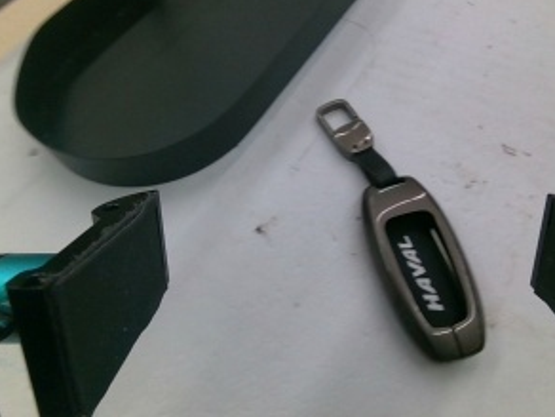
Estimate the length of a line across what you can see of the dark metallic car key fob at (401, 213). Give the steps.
Physical size ~ 12.8 cm
Edges: (365, 124), (460, 357)
Size in pixels = sqrt((460 - 365)**2 + (357 - 124)**2) = 252 px
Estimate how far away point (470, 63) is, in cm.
26.7
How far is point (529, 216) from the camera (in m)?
0.211
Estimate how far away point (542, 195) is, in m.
0.217
